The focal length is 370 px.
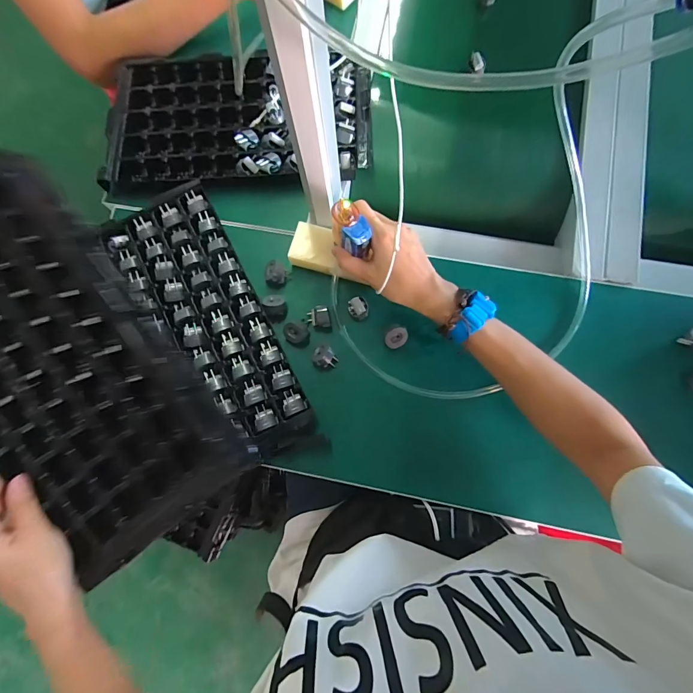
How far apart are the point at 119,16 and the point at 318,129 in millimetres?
466

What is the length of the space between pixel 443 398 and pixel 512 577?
190 mm

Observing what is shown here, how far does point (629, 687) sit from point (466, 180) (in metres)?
0.517

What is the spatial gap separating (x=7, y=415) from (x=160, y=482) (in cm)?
16.2

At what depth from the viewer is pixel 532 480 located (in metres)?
0.407

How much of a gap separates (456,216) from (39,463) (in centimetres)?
55.0

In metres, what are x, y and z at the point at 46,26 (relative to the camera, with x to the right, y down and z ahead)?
(-0.404, -0.431, 0.502)

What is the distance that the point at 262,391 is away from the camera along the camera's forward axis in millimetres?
442

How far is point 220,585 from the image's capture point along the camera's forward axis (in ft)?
3.686

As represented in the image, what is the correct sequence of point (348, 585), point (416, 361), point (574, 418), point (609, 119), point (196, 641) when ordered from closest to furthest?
point (348, 585)
point (574, 418)
point (416, 361)
point (609, 119)
point (196, 641)

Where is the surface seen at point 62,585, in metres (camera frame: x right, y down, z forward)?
(-0.244, 0.206, 0.320)

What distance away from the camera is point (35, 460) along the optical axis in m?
0.337

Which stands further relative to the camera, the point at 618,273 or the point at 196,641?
the point at 196,641

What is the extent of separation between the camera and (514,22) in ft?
1.854

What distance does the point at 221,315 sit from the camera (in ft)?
1.515

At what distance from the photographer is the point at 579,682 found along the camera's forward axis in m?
0.193

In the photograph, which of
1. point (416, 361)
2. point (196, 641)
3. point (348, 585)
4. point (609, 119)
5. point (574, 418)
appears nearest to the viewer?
point (348, 585)

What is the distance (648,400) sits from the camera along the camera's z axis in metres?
0.463

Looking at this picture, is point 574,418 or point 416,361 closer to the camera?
point 574,418

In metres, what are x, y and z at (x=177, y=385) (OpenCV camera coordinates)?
(-0.140, 0.032, 0.308)

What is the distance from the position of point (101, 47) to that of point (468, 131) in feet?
1.768

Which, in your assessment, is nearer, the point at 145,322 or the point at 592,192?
the point at 145,322

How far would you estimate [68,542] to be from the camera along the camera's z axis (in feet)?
1.109
